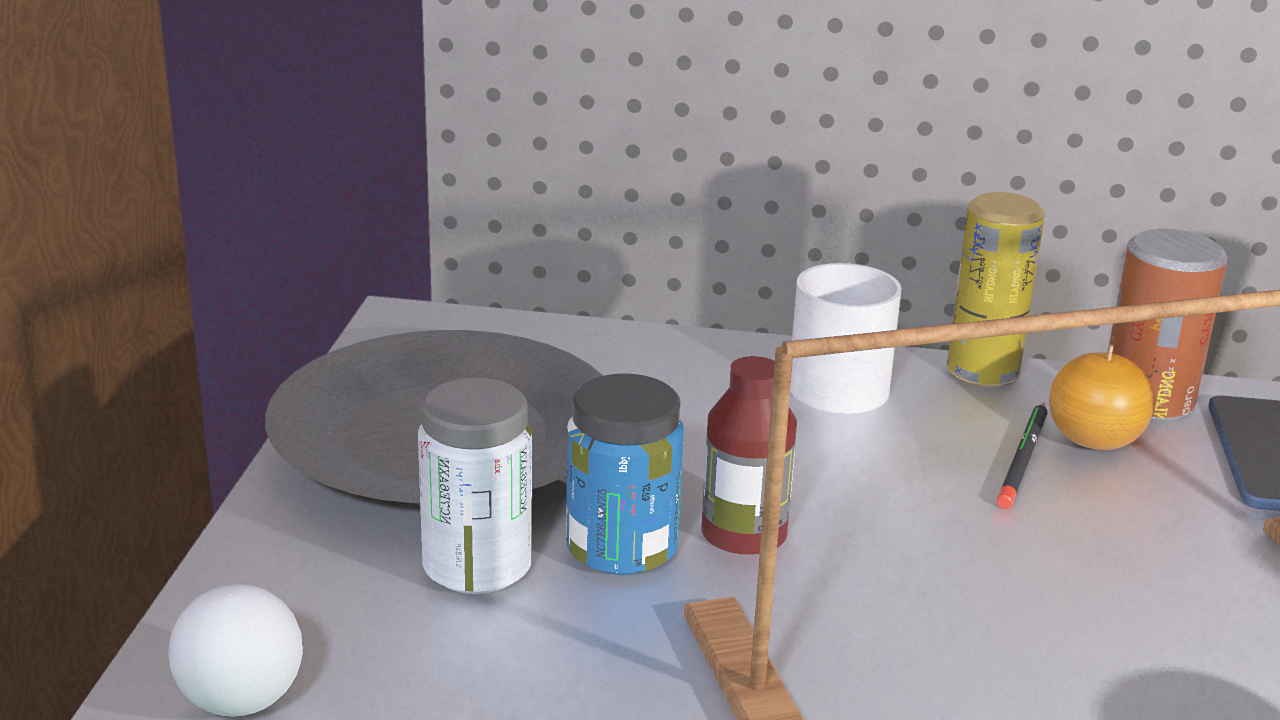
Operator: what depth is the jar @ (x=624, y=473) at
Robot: 92.6 cm
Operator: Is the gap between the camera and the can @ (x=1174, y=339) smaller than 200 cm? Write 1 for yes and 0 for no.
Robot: 1
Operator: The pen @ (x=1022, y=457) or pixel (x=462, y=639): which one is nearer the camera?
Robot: pixel (x=462, y=639)
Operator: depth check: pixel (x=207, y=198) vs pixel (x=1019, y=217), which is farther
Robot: pixel (x=207, y=198)
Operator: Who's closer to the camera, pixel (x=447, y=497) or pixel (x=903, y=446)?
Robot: pixel (x=447, y=497)
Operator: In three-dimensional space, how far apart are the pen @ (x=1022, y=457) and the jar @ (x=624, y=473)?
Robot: 30.4 cm
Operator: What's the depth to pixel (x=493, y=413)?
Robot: 90.4 cm
